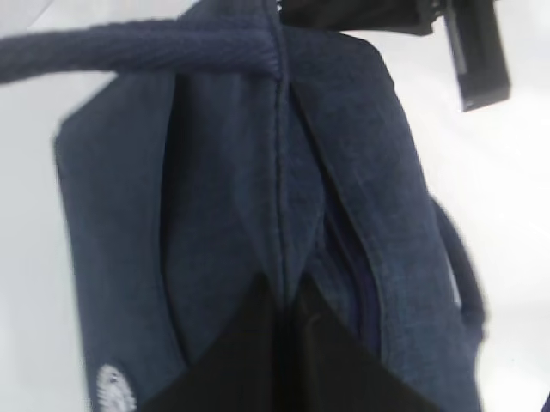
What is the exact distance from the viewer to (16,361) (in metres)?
0.35

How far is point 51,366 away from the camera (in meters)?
0.35

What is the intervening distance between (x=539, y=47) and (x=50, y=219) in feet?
1.67

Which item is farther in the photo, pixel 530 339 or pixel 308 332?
pixel 530 339

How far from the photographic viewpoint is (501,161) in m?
0.41

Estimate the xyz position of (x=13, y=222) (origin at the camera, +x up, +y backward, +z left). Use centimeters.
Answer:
(-2.7, -37.1, 22.7)

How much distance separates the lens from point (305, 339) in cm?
8.4

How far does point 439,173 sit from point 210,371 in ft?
1.24

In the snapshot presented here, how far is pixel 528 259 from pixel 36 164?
1.503 feet

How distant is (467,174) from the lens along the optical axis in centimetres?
40.9

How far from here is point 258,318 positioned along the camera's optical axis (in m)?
0.09

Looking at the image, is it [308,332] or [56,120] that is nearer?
[308,332]

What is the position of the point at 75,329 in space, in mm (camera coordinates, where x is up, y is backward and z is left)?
(-114, -355, 167)

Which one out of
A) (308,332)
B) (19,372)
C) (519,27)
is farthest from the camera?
(519,27)

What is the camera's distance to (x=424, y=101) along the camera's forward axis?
1.384 ft

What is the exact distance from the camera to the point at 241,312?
0.09m
